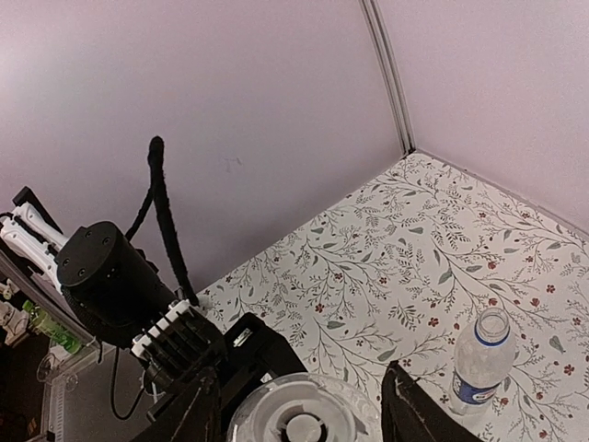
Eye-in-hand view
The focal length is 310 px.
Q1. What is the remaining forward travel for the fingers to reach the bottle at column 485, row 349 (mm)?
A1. 79

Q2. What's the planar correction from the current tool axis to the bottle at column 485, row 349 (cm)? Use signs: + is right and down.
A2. 15.1, 9.5

